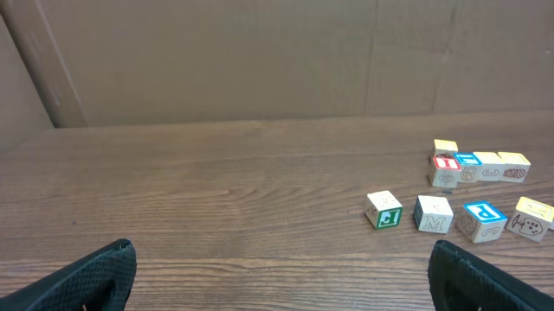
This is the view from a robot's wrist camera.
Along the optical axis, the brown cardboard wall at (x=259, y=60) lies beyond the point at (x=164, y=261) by 26.0 cm.
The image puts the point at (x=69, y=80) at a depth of 60.3 cm.
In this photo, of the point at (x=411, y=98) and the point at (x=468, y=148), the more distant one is the point at (x=411, y=98).
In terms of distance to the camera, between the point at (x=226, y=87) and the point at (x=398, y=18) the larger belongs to the point at (x=226, y=87).
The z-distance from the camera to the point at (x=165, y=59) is 56.7 cm.
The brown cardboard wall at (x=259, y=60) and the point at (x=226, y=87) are 9.1 cm apart.
